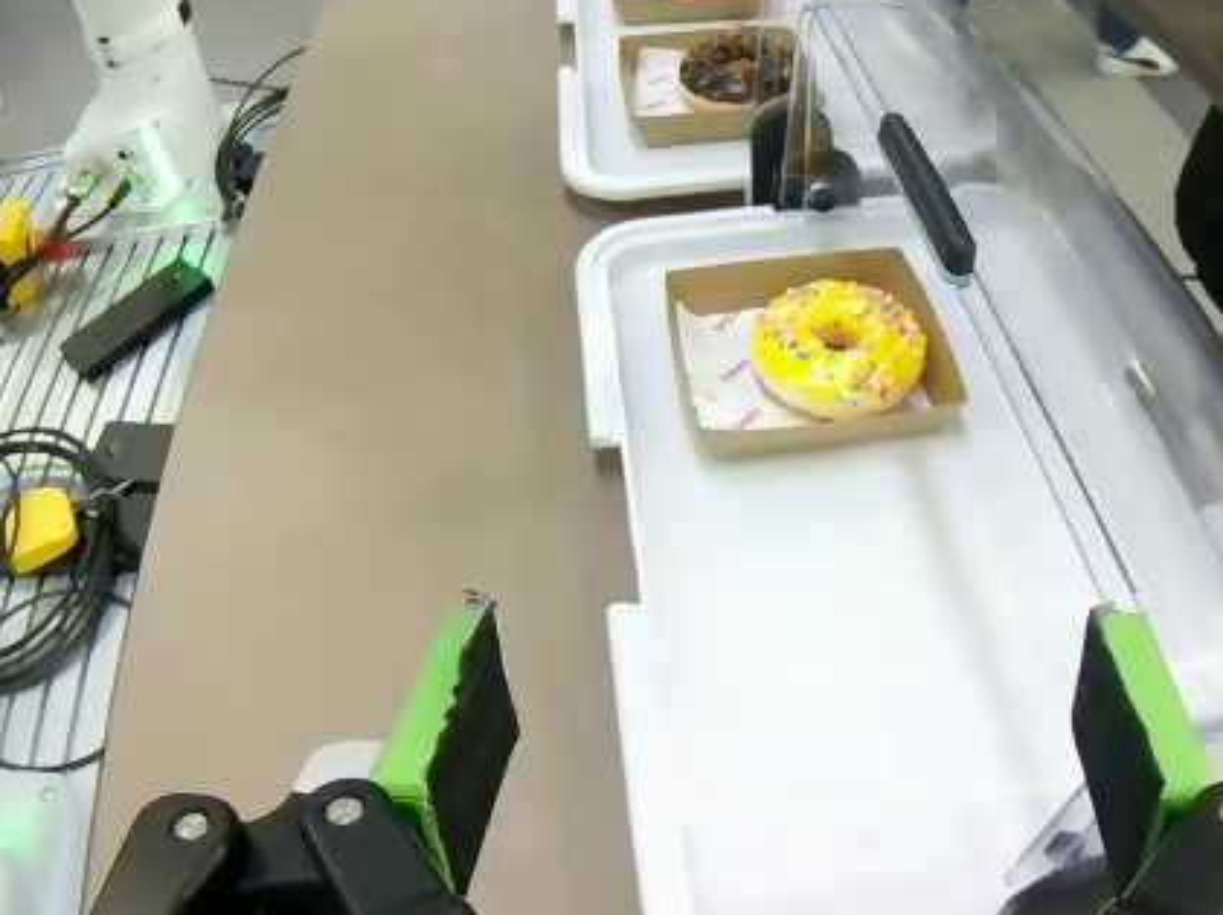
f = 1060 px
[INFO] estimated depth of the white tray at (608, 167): 73.5cm
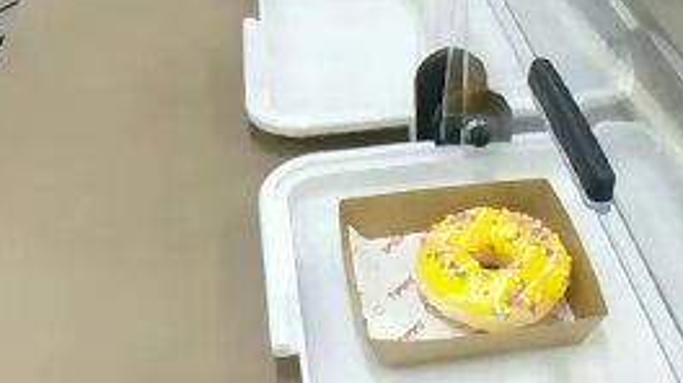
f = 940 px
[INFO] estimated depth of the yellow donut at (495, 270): 57.0cm
